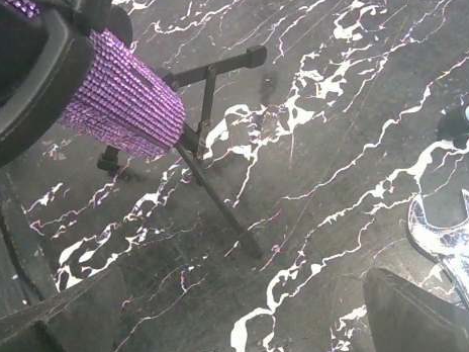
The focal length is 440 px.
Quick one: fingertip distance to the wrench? 18.0 centimeters
